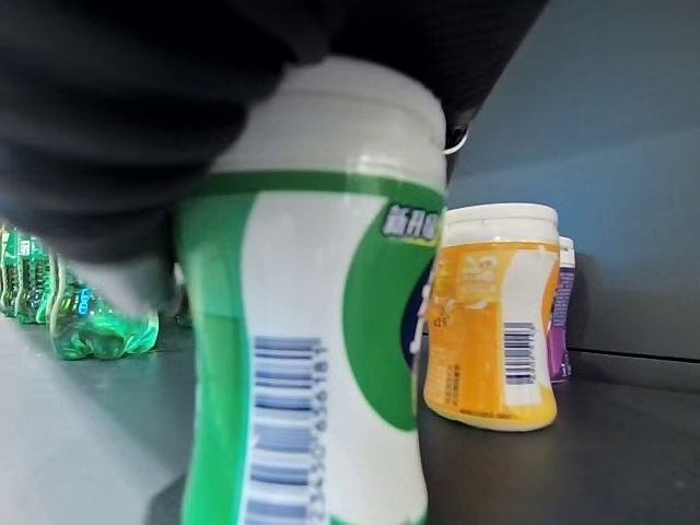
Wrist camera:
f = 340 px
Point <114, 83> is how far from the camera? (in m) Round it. Somewhere near 0.04 meters.
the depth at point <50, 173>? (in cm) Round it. About 5 centimeters from the camera.
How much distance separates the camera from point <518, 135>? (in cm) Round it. I'd estimate 28 centimeters.
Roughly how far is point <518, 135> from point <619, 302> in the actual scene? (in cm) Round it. Straight line: 15 centimeters.
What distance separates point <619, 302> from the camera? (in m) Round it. The depth is 0.23 meters.
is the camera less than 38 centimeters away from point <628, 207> yes
